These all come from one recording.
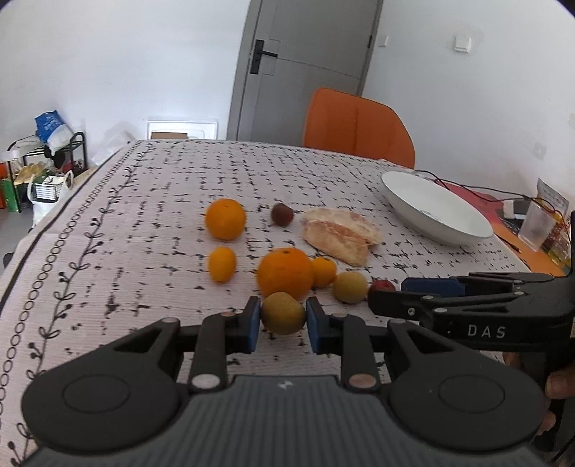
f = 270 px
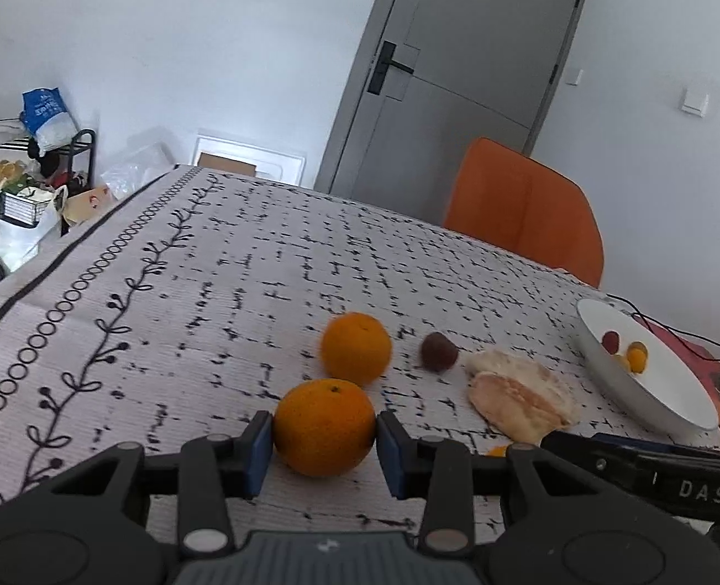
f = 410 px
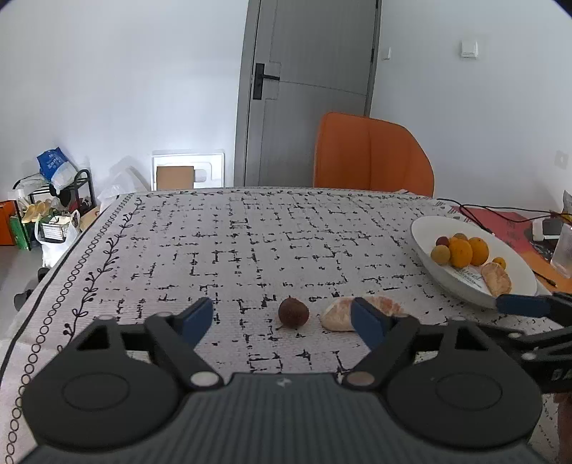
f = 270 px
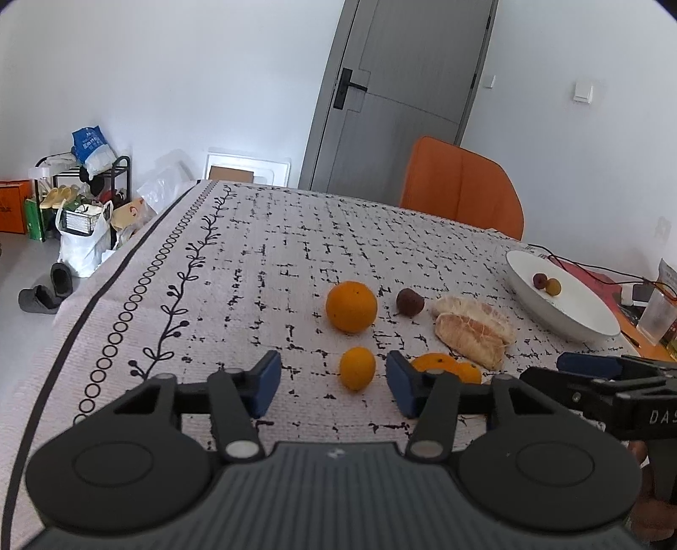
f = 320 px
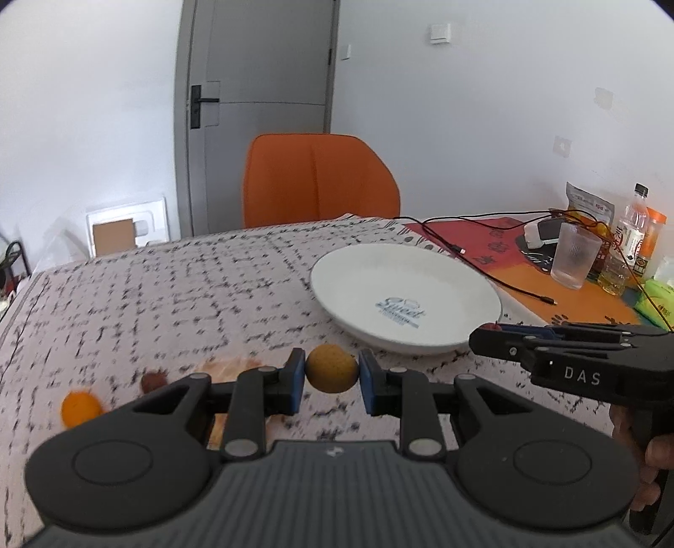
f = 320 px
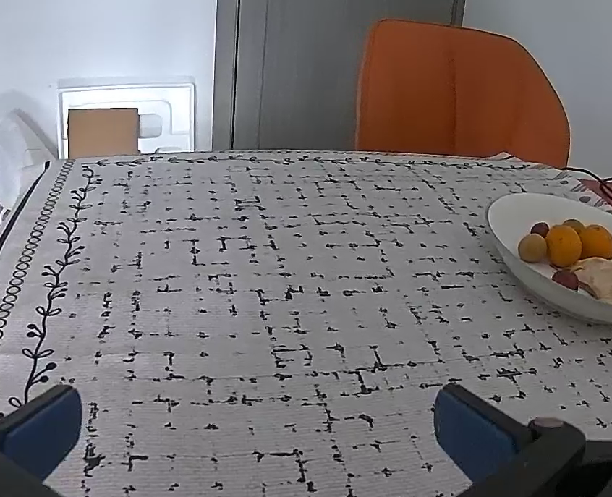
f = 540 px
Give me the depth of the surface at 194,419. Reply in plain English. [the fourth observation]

The camera is separated from the surface at 194,419 by 13.8 centimeters.

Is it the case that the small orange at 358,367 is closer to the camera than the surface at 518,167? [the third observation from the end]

Yep.

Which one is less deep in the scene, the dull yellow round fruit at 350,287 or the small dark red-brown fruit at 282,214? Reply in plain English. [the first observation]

Comparing the dull yellow round fruit at 350,287 with the small dark red-brown fruit at 282,214, the nearer to the camera is the dull yellow round fruit.

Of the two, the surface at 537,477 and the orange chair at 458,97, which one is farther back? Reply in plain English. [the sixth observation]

Comparing the orange chair at 458,97 and the surface at 537,477, the more distant object is the orange chair at 458,97.

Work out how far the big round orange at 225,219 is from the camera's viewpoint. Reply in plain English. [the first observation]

The big round orange at 225,219 lies at roughly 22.9 centimeters from the camera.

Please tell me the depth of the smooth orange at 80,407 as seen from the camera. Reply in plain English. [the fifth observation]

Along the camera's viewing axis, the smooth orange at 80,407 is 15.0 centimeters out.

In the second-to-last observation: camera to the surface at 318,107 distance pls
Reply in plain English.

The estimated depth of the surface at 318,107 from the camera is 160.3 centimeters.

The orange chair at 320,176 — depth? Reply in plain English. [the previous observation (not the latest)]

From the lens, the orange chair at 320,176 is about 84.9 centimeters away.

